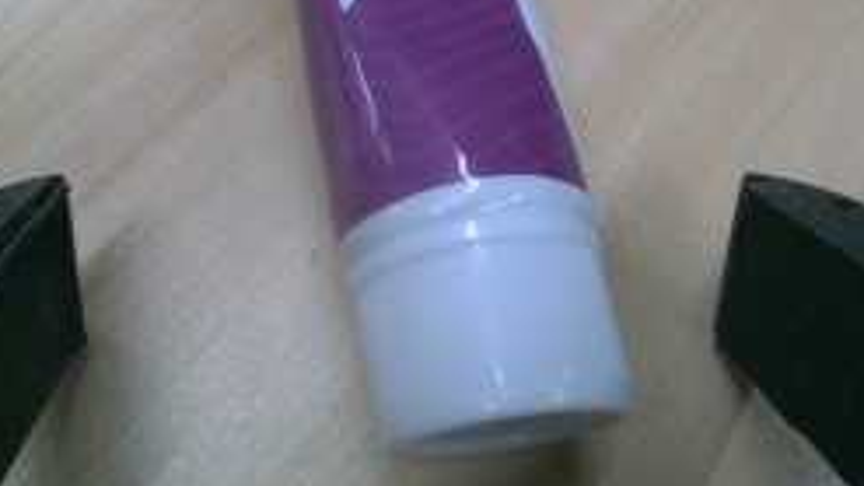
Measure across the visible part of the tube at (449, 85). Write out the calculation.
True size ~ 3.0 cm
Endpoints: (315, 114), (545, 65)
Apparent size = sqrt((545 - 315)**2 + (114 - 65)**2) = 235 px
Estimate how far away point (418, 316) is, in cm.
8.6
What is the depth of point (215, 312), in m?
0.110
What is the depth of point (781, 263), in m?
0.081
